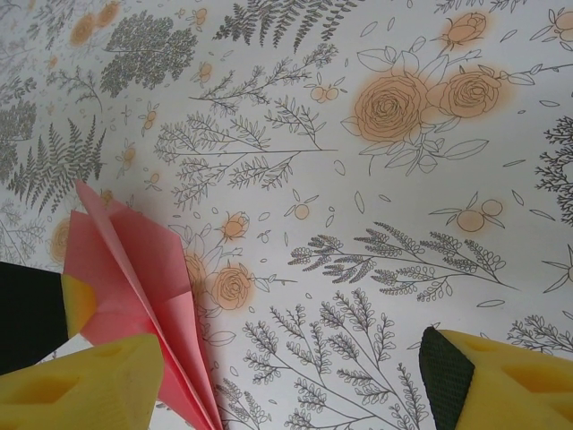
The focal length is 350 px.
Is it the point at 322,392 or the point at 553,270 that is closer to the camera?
the point at 553,270

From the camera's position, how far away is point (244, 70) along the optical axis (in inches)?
10.08

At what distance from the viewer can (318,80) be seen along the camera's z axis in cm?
22.5

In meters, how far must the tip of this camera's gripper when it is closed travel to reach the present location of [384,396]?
0.099

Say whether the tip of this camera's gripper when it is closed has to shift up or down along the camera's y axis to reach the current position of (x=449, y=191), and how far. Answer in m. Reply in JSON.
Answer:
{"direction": "up", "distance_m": 0.047}

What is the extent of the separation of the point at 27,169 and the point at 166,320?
269mm

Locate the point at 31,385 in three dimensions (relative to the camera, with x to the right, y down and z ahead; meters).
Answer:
(-0.050, 0.033, 0.067)

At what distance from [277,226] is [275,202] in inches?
0.62

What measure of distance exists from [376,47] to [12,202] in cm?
38.9

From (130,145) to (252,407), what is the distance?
0.746ft

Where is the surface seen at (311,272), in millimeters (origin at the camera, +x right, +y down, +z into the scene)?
(12, 33, 197)

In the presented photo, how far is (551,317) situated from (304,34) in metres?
0.215

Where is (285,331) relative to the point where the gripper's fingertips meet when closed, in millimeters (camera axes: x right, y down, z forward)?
(-3, 30, 103)

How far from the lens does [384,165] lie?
7.56 inches

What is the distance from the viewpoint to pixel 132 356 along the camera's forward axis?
77 mm

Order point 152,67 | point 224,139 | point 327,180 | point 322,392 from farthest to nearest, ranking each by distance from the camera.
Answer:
point 152,67
point 224,139
point 327,180
point 322,392

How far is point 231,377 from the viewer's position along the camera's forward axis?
0.204 meters

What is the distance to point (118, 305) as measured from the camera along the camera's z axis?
0.247m

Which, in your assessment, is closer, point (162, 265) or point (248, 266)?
point (248, 266)

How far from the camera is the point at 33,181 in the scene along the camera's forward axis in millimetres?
356

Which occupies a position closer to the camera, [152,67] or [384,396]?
[384,396]

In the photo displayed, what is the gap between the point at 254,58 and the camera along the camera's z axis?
0.834ft

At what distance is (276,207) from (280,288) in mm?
49

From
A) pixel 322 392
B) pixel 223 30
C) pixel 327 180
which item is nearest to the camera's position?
pixel 322 392

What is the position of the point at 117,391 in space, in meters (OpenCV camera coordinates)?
(-0.035, 0.036, 0.070)

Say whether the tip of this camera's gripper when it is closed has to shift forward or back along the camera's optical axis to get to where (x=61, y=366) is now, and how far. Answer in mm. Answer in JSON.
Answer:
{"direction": "back", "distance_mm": 22}

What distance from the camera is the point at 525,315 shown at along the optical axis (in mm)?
149
